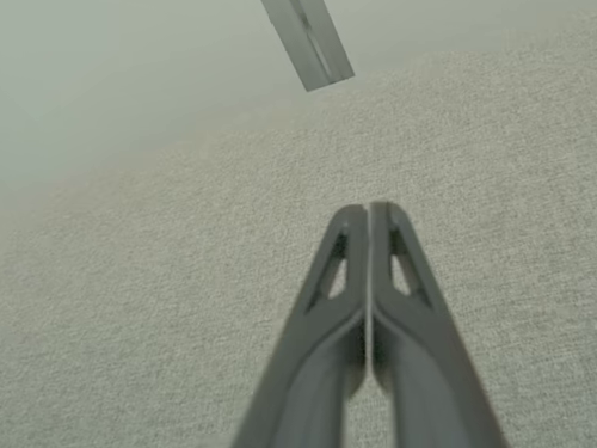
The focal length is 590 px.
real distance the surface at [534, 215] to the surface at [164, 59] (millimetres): 708
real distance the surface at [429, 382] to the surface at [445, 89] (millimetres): 353
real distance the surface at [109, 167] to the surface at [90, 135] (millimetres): 437
